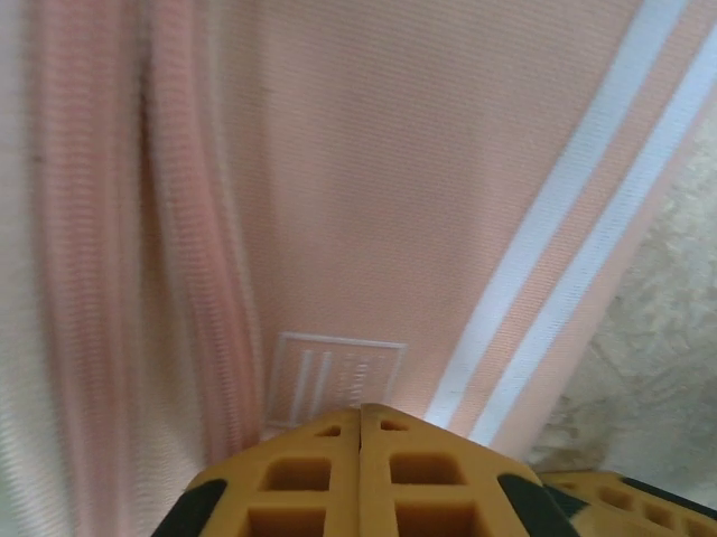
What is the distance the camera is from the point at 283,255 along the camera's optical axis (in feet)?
0.259

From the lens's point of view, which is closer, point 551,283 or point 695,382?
point 551,283

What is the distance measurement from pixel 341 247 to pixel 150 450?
0.054 m

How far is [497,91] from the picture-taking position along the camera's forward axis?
0.256 ft

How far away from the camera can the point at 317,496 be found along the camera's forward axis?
6.0 centimetres

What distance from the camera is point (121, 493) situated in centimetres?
8.4

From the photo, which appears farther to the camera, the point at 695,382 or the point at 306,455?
the point at 695,382

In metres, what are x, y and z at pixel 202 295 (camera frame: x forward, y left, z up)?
(0.072, 0.025, -0.004)

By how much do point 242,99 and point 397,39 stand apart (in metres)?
0.026

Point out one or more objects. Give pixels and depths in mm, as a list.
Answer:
- pouch [370,190]: 78 mm

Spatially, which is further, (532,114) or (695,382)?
(695,382)

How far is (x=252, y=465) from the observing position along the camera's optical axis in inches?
2.66

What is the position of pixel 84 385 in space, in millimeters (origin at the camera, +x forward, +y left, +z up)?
(72, 44, -19)

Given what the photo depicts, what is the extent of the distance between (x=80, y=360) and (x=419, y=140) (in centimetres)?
6.7

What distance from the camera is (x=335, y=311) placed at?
0.087 metres

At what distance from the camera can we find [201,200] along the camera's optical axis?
0.219 ft

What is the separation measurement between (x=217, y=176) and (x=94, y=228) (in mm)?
19

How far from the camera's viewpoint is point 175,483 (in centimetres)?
9.1
